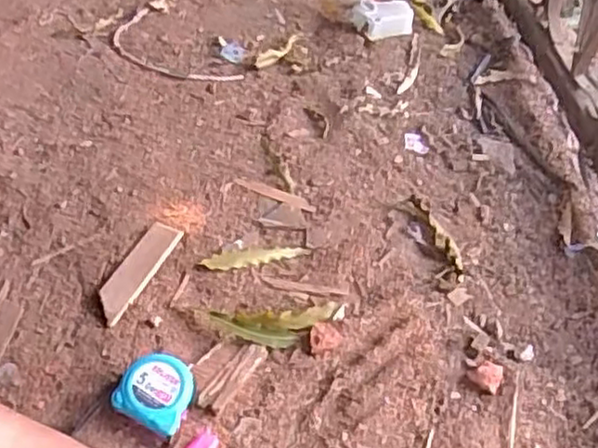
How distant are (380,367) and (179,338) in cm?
20.1

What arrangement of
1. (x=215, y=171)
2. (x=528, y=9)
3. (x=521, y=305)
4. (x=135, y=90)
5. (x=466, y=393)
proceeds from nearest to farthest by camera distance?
1. (x=466, y=393)
2. (x=521, y=305)
3. (x=215, y=171)
4. (x=135, y=90)
5. (x=528, y=9)

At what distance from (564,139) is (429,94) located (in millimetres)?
201

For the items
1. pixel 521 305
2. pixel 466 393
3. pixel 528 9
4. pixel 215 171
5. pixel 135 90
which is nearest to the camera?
pixel 466 393

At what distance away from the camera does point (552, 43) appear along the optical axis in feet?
3.336

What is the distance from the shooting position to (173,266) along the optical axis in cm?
77.5

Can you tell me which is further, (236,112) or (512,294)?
(236,112)

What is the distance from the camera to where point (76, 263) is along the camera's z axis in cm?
77.7

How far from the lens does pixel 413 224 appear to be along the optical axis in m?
0.841

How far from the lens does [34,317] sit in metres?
0.737

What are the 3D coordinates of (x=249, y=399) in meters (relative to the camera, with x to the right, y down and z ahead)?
(-0.047, 0.166, 0.674)

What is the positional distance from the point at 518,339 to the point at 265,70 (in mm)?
535

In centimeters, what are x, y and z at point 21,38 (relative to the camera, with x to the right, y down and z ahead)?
(-41.3, -27.7, 108.0)

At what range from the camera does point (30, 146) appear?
2.998 feet

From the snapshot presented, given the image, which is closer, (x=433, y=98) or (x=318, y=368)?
(x=318, y=368)

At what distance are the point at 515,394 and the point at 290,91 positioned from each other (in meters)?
0.537

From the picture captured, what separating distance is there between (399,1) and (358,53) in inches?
5.78

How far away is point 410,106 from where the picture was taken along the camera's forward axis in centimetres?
101.0

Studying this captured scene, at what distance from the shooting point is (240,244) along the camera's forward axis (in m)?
0.802

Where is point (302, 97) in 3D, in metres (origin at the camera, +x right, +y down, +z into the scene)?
(0.005, -0.178, 1.014)

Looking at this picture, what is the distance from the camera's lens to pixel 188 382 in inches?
25.83

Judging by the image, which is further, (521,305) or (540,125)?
(540,125)

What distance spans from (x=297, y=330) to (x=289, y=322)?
13 mm
